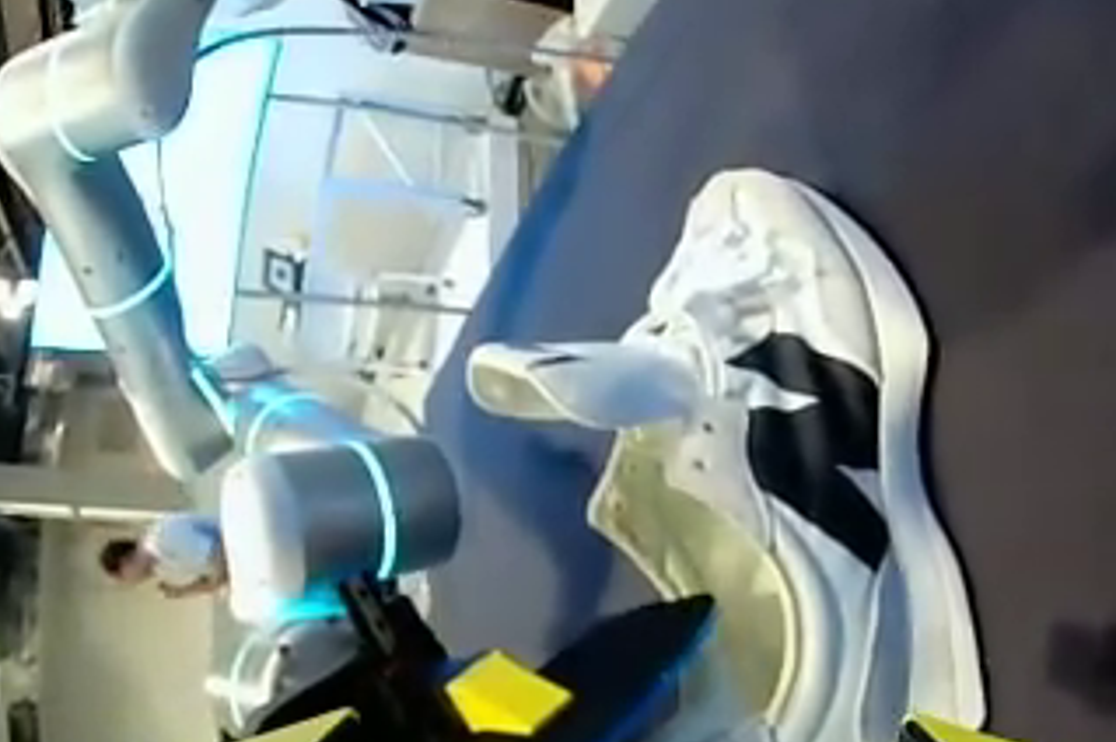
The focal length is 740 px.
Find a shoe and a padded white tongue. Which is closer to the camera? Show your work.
Shoe: pixel (760, 393), depth ≈ 27.2 cm
Padded white tongue: pixel (606, 386), depth ≈ 24.3 cm
Compare the depths: 24.3 < 27.2
Answer: padded white tongue
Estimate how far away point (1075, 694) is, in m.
0.214
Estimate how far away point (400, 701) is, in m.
0.279
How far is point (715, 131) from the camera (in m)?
0.445
